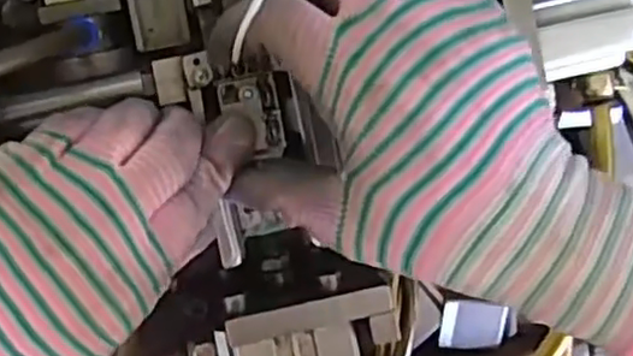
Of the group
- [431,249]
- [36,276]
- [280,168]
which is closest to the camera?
[36,276]

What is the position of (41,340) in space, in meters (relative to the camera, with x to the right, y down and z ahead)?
(-0.086, 0.051, 0.234)

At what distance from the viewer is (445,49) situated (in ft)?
0.817

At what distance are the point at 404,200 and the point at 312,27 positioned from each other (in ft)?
0.206

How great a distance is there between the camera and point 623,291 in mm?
253

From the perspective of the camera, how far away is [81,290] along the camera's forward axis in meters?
0.230

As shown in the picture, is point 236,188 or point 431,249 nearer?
point 431,249

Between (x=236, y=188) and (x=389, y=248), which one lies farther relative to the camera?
(x=236, y=188)

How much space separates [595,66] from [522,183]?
0.103 m

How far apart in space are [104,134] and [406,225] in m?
0.105

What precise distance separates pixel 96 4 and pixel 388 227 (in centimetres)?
15.3

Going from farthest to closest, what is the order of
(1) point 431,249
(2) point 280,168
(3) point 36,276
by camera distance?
(2) point 280,168 > (1) point 431,249 > (3) point 36,276

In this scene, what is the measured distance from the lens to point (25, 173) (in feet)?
0.801

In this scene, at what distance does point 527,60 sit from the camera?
0.270 meters

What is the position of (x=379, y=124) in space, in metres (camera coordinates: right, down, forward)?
(0.019, -0.017, 0.240)

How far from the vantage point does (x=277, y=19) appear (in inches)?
9.66

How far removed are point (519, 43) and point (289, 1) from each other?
0.268 ft

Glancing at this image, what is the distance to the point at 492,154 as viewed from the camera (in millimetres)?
249

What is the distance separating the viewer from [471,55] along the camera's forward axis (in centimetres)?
25.3

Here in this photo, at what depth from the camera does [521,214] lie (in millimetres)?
249

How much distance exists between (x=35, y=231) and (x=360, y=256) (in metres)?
0.109

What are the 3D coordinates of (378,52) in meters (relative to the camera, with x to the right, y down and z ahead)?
(0.019, -0.040, 0.242)

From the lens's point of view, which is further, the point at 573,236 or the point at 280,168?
the point at 280,168
